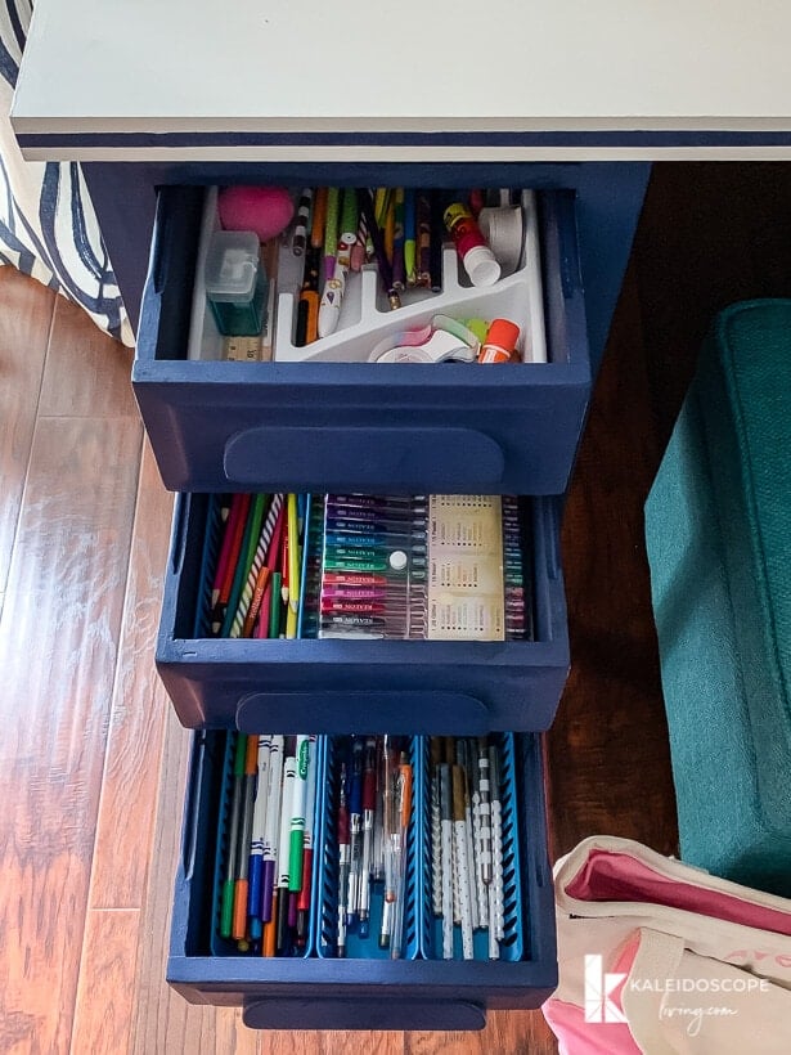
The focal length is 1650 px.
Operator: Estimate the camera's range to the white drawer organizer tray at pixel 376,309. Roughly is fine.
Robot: 125 centimetres
